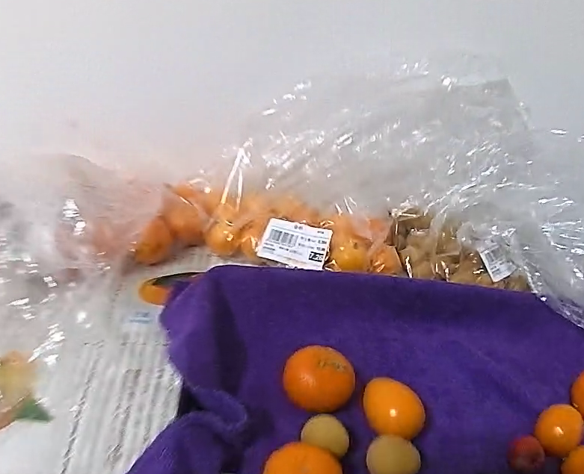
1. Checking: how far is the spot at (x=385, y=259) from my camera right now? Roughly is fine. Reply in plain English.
The distance between the lens and the spot at (x=385, y=259) is 38 cm.
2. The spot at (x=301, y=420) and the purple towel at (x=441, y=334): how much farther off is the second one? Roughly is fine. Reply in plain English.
The depth of the purple towel at (x=441, y=334) minus the depth of the spot at (x=301, y=420) comes out to 8 cm.
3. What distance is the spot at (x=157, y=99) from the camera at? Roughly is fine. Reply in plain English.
Relative to the camera, the spot at (x=157, y=99) sits at a depth of 44 cm.
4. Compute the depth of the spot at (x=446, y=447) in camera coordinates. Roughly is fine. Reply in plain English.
The camera sees the spot at (x=446, y=447) at a depth of 24 cm.
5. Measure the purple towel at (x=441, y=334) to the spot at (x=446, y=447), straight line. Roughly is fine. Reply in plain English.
The 3D distance between the purple towel at (x=441, y=334) and the spot at (x=446, y=447) comes to 11 cm.
